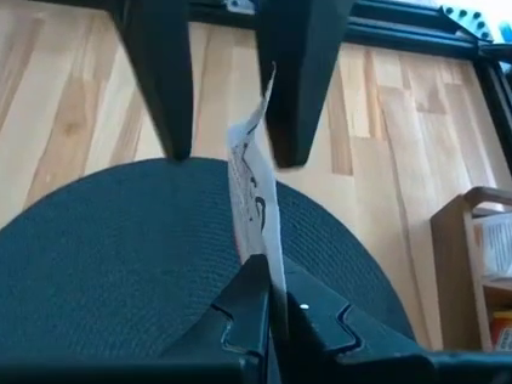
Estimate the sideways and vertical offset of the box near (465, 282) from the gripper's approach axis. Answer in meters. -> right: 0.18 / down: 0.12
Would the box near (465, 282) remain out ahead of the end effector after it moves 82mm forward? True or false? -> true
